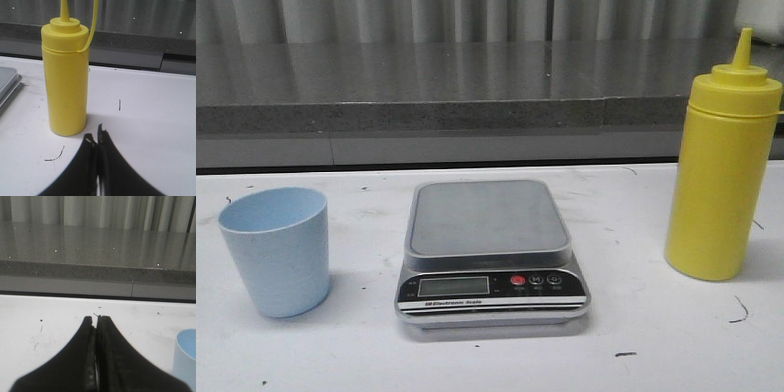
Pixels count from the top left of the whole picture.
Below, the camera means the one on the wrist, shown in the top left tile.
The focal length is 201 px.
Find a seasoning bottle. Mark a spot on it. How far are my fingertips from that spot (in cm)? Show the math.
Where the fingertips would meet: pixel (98, 148), depth ≈ 11.7 cm
Seasoning bottle: pixel (66, 77), depth ≈ 26.1 cm
Ahead = object depth - fingertip depth = 26.1 - 11.7 = 14.4 cm
Right of the fingertips ≈ -3.8 cm
Down from the fingertips ≈ -5.3 cm
Distance = √(ahead² + right² + down²) = √(14.4² + (-3.8)² + (-5.3)²) = 15.8 cm
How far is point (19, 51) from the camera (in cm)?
55.1
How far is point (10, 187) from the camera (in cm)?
24.7
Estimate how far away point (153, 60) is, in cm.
52.1
